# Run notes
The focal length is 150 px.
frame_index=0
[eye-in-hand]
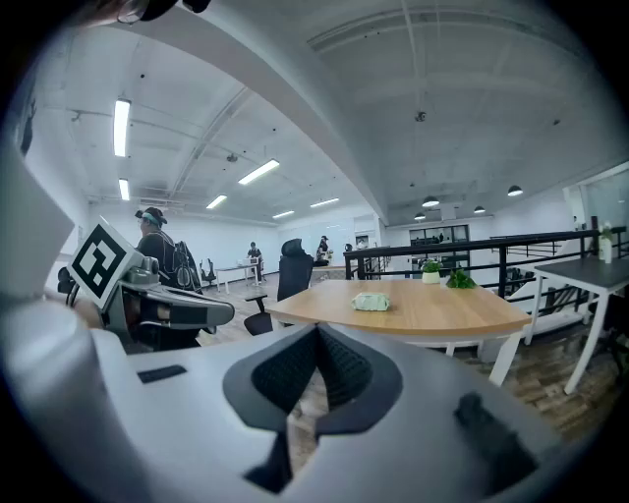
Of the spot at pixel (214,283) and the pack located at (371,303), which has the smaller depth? The pack located at (371,303).
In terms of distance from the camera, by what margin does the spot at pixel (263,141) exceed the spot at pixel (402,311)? ~2.32 m.
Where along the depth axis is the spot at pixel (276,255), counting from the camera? ~6.93 m.
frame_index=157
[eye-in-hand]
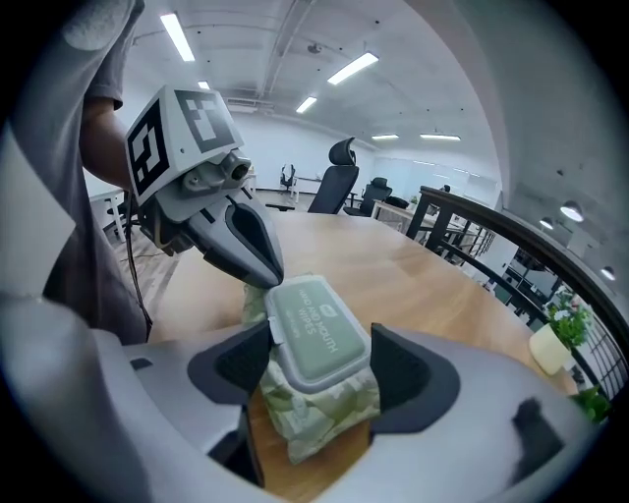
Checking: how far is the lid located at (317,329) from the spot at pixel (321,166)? ~6.46 m.
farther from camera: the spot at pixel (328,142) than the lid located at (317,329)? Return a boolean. True
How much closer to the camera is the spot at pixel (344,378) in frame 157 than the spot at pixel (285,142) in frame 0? 2.96 m.
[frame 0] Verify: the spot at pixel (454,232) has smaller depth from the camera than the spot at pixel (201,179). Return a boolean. False
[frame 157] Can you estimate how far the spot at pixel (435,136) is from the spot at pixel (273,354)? ~5.56 m.
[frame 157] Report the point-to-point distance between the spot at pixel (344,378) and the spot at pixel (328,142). ~6.75 m.
